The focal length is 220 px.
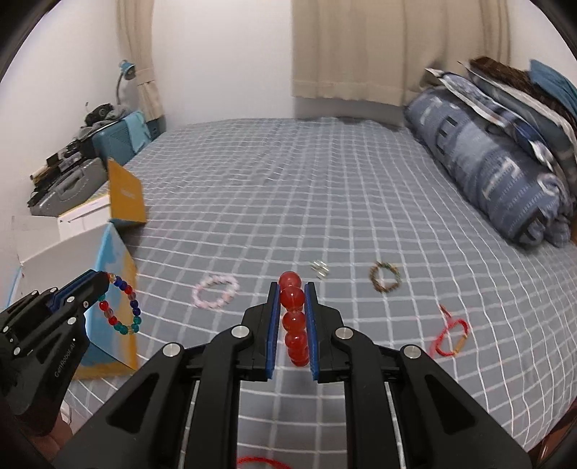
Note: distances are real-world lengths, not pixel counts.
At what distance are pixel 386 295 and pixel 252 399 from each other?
245 millimetres

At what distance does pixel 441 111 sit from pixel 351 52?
0.454 meters

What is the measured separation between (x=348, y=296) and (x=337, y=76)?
0.936 metres

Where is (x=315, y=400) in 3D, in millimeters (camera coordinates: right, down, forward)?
(24, 194, 208)

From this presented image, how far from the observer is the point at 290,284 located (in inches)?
4.78

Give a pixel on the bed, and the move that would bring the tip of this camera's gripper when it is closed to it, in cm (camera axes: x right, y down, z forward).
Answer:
[289,202], offset (-1.5, -11.7, 41.8)

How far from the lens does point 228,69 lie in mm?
895

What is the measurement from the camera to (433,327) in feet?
0.872

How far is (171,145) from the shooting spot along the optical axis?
3.087 ft

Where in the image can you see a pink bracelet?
(216, 291)

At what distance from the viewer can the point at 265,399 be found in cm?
20.9

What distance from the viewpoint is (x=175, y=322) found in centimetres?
28.6

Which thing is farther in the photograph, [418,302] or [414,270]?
[414,270]

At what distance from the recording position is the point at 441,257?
37.2 cm

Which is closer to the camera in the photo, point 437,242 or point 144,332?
point 144,332

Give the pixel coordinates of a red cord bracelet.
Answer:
(451, 336)

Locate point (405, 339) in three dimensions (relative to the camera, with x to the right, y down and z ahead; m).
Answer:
(0.155, 0.146, 0.260)

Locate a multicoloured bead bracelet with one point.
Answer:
(121, 305)

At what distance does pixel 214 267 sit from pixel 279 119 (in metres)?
0.934

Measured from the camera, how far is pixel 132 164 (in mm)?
841

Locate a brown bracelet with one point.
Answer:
[385,277]

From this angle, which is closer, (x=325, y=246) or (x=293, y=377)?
(x=293, y=377)
